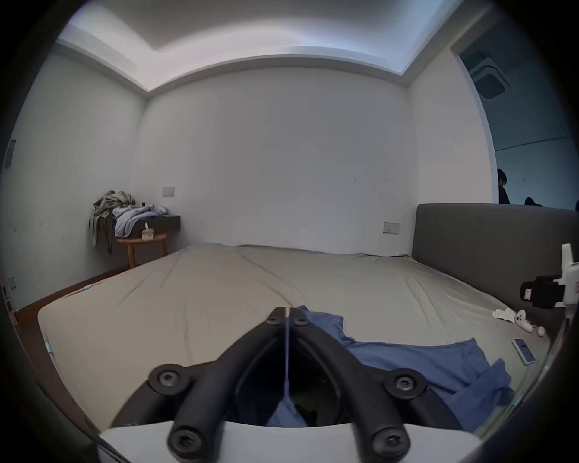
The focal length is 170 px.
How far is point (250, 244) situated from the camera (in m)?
1.497

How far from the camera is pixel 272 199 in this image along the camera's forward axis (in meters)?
1.430

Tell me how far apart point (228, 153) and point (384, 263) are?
1614 mm

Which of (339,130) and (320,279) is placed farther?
(339,130)

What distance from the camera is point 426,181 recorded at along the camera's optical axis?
1185mm

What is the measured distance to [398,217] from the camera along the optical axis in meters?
1.364

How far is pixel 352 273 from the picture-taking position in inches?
37.21

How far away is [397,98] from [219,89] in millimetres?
1876

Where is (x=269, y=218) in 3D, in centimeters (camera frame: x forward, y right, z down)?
(145.4, -17.6, -12.2)

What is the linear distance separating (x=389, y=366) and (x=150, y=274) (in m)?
1.048

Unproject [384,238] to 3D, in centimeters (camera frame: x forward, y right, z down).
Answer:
(140.0, 85.6, 5.4)

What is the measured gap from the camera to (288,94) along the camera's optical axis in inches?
50.52

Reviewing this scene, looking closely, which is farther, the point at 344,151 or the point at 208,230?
the point at 208,230

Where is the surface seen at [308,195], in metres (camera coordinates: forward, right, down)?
(1.405, 0.157, -0.310)

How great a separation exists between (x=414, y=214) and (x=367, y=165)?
656 mm

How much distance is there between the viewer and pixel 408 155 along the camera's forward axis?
127.7 cm

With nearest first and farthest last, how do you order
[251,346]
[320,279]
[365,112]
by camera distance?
[251,346] → [320,279] → [365,112]

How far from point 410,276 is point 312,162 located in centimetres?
114.3

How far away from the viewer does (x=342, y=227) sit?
4.655 ft

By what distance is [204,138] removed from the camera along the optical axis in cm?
138.6

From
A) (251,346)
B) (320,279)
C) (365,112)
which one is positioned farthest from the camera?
(365,112)

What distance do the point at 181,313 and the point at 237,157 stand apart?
1336mm

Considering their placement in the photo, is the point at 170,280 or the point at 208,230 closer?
the point at 170,280
